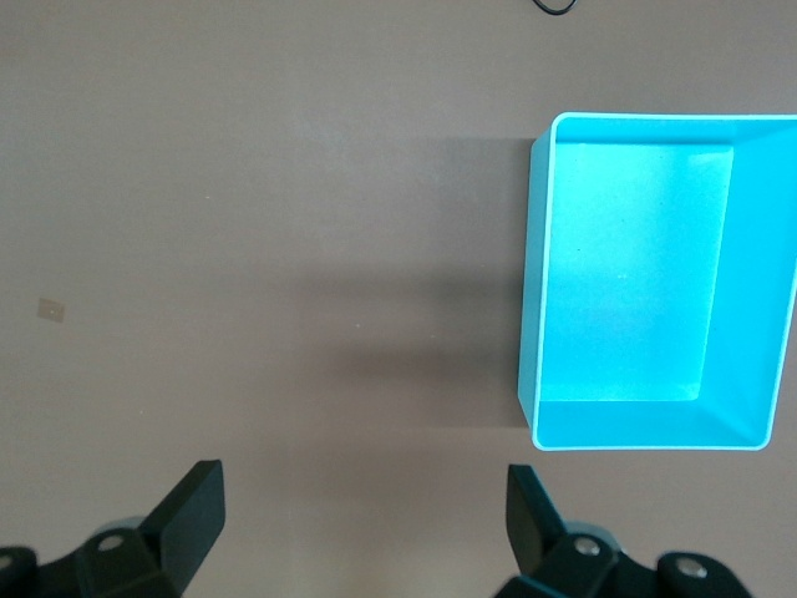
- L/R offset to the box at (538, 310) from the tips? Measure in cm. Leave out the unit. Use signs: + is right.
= 14.4
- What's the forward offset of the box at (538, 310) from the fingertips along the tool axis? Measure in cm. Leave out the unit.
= 29.7
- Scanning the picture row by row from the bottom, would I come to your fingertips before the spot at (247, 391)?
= yes
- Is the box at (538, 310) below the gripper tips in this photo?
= no
